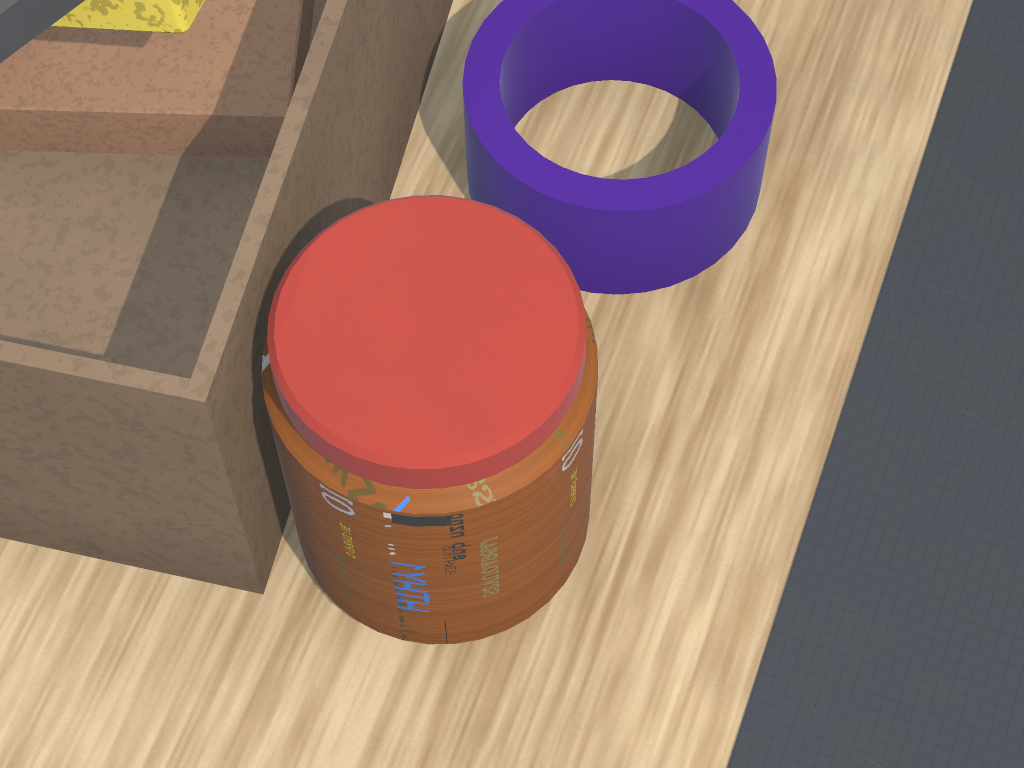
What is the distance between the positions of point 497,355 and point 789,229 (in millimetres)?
188

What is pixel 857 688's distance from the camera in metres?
1.456

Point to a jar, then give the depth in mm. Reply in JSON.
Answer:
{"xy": [434, 415], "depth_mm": 484}

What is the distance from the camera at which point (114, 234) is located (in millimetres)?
645

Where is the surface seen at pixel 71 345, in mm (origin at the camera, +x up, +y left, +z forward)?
(12, 141, 624)

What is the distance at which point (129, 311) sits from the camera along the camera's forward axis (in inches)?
24.81

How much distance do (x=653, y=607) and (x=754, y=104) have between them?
0.529 feet

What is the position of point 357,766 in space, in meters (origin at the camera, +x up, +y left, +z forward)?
(-0.109, 0.044, 0.558)

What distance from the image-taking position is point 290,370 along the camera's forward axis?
19.30 inches

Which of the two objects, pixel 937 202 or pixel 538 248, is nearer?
pixel 538 248

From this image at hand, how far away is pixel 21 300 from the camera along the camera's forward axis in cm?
63.2

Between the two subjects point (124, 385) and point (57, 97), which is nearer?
point (124, 385)

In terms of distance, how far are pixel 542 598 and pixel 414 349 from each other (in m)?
0.110

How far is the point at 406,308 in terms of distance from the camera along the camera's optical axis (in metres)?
0.499

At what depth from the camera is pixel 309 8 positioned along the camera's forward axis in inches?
26.72

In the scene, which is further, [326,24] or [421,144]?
[421,144]

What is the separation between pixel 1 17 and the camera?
54.1 centimetres

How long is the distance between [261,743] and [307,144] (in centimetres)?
17.2
